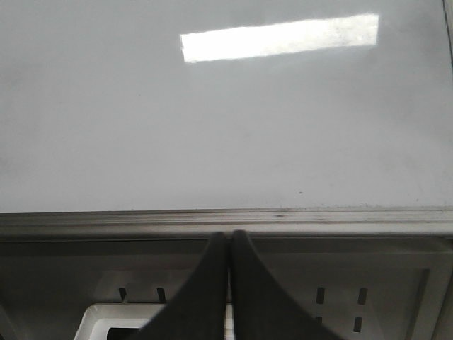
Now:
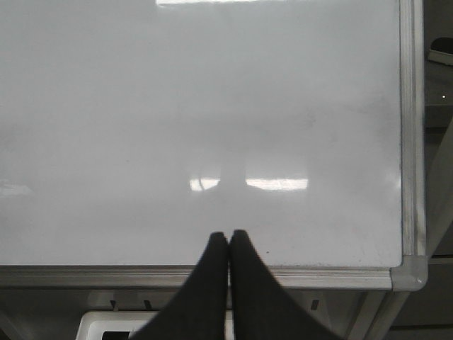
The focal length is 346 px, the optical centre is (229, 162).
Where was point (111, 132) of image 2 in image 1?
[124, 67]
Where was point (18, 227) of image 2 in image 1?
[18, 170]
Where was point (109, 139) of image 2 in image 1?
[121, 74]
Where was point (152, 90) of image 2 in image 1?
[169, 22]
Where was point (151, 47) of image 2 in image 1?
out of view
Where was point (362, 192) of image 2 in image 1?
[412, 118]
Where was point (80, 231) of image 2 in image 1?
[84, 173]
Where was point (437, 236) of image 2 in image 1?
out of view
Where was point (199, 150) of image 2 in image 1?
[218, 81]
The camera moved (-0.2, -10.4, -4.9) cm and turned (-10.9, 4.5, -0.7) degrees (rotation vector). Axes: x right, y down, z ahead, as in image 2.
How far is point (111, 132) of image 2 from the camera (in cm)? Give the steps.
Same point in image 1: (124, 67)
Lens distortion: small
Without the rotation = (124, 67) rotated by (10.9, -4.5, 0.7) degrees = (86, -14)
Shift in y = -14 - 132 = -146 px
Pixels from centre = -14 - 162 = -176 px
Depth = (focal length · move down - pixels from centre · move ahead) / shift = (346 · (-10.4) - (-176) · (-4.9)) / (-146) = (-3598.4 - 862.4) / (-146) = -4460.8 / (-146) = 30.6 cm
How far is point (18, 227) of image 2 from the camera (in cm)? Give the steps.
Same point in image 1: (18, 170)
Lens distortion: small
Without the rotation = (18, 170) rotated by (10.9, -4.5, 0.7) degrees = (-25, 99)
Shift in y = 99 - 227 = -128 px
Pixels from centre = 99 - 162 = -63 px
Depth = (focal length · move down - pixels from centre · move ahead) / shift = (346 · (-10.4) - (-63) · (-4.9)) / (-128) = (-3598.4 - 308.7) / (-128) = -3907.1 / (-128) = 30.5 cm
